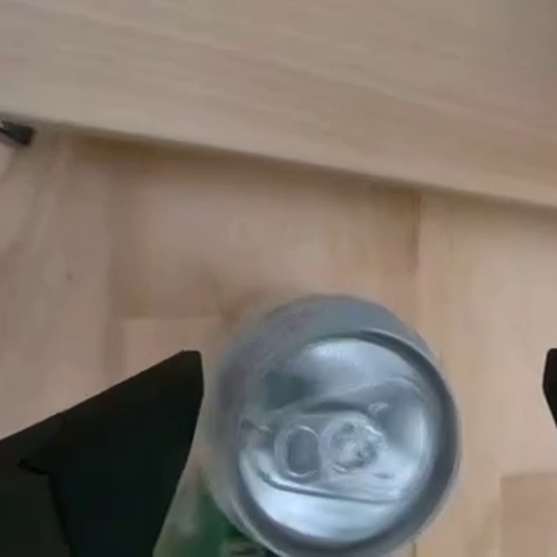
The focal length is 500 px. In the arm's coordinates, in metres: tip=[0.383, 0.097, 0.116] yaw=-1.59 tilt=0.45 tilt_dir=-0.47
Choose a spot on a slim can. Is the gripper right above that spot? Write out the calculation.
Slim can: at (330, 426)
Going straight down, the gripper lands at: (381, 366)
Offset right in the picture: about -0.012 m
Offset up in the picture: about -0.011 m
Picture right, in the arm's axes = (cos(yaw), sin(yaw)) = (cos(-1.59), sin(-1.59)) = (-0.019, -1.000)
Picture up, in the arm's axes = (-sin(yaw), cos(yaw)) = (1.000, -0.019)
Move = offset right * picture right + offset up * picture up = -0.012 * (-0.019, -1.000) + (-0.011) * (1.000, -0.019) = (-0.011, 0.012) m
Goal = tip + move = (0.383, 0.097) + (-0.011, 0.012) = (0.372, 0.109) m
Length of the move = sqrt((-0.011)^2 + 0.012^2) = 0.016 m
Lined up (within 0.02 m)? 0.016 < 0.02, so yes
